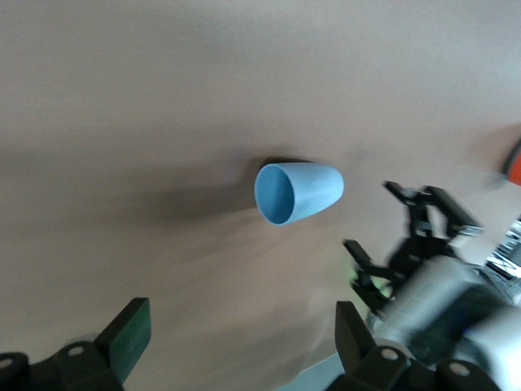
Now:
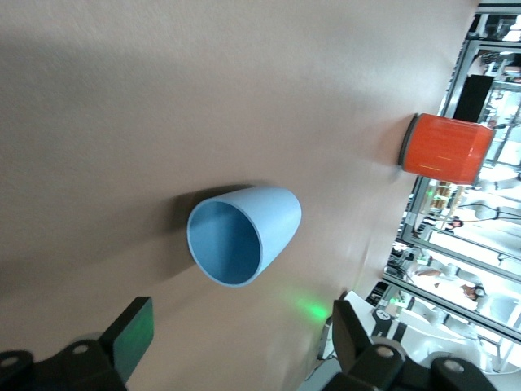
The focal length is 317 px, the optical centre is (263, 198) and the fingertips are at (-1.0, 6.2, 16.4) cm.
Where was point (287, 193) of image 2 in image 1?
[334, 173]
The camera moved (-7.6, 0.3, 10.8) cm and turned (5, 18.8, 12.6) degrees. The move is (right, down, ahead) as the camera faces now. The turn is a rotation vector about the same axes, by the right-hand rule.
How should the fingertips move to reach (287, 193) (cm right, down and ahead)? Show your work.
In image 1: (334, 173)
Lens distortion: small
Corrected for the turn = (334, 173) rotated by (-5, -18.8, -12.6) degrees = (225, 198)
Shift in x = 225 − 287 = -62 px
Pixels from centre = 225 − 263 = -38 px
Depth = (focal length × move right − pixels from centre × move ahead) / shift = (317 × (-7.6) − (-38) × 10.8) / (-62) = (-2409.2 − (-410.4)) / (-62) = -1998.8 / (-62) = 32.2 cm
Right of the camera = (x − centre x) × depth / focal length = (287 − 263) × 32.2 / 317 = 2.4 cm
Down from the camera = (y − centre y) × depth / focal length = (193 − 198) × 32.2 / 317 = -0.5 cm
Offset = (right, down, depth) − fingertips = (2.4, -0.5, 32.2) − (-1.0, 6.2, 16.4) = (3.4, -6.7, 15.8) cm
Would the fingertips close on that exact spot? no
